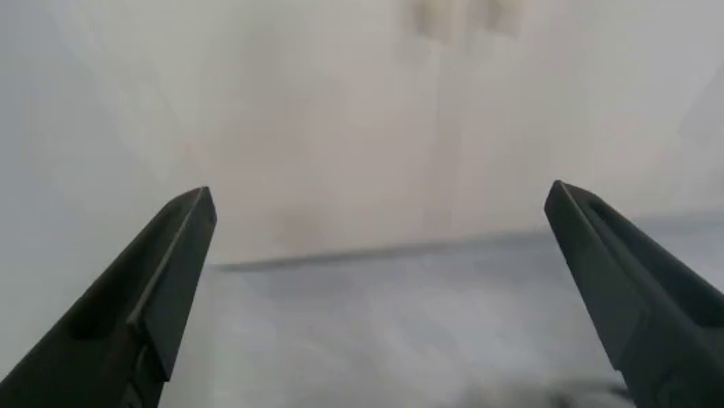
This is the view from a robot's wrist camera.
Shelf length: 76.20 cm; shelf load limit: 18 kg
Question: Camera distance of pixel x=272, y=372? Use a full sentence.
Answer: The image puts pixel x=272, y=372 at a depth of 80.9 cm.

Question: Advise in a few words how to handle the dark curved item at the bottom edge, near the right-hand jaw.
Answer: Approach slowly and grip gently.

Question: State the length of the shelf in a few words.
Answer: 76.20 cm

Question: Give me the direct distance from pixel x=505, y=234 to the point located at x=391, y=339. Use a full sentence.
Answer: The segment joining pixel x=505, y=234 and the point located at x=391, y=339 has a length of 28.9 cm.

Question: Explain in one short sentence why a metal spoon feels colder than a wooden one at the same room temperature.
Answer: Metal conducts heat away from your hand faster than wood does.

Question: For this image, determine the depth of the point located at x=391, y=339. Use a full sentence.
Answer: Relative to the camera, the point located at x=391, y=339 sits at a depth of 84.9 cm.

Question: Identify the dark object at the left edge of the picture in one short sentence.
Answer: It is one of the gripper's jaws.

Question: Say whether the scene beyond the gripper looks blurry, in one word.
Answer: Yes

